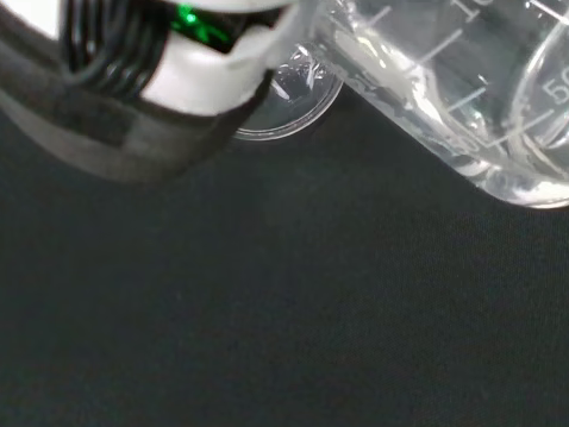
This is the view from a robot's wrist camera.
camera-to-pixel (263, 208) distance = 26 cm
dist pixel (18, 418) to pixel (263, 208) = 11 cm
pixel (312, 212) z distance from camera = 26 cm
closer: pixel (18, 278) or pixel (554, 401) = pixel (554, 401)
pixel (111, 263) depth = 27 cm
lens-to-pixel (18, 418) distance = 26 cm
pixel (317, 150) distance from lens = 26 cm
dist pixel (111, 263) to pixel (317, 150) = 9 cm
